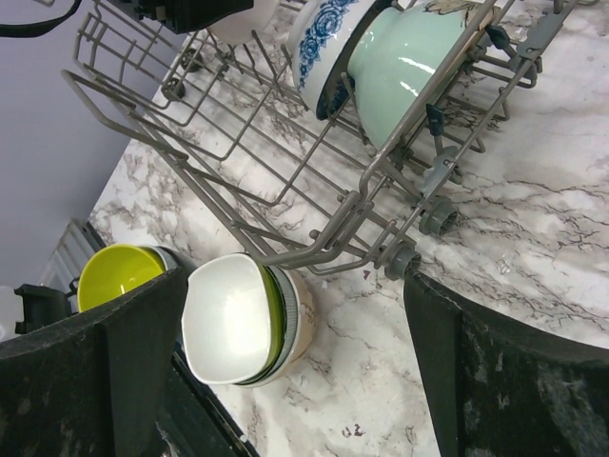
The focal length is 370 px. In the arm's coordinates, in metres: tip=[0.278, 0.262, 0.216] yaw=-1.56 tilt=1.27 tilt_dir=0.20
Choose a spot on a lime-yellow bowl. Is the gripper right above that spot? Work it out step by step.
Lime-yellow bowl: pixel (115, 276)
Going straight down, the gripper lands at: (430, 322)
Offset right in the picture ≈ -0.322 m
Offset up in the picture ≈ 0.066 m
Picture right, in the arm's axes = (cos(yaw), sin(yaw)) = (cos(-1.56), sin(-1.56)) = (0.011, -1.000)
Picture up, in the arm's axes = (-sin(yaw), cos(yaw)) = (1.000, 0.011)
Move = offset right × picture right + offset up × picture up = -0.322 × (0.011, -1.000) + 0.066 × (1.000, 0.011) = (0.062, 0.323) m
Goal = tip + move = (0.278, 0.262) + (0.062, 0.323) = (0.340, 0.585) m
Length of the move = √(0.062² + 0.323²) = 0.329 m
Lined up (within 0.02 m)? 0.329 ≥ 0.02, so no
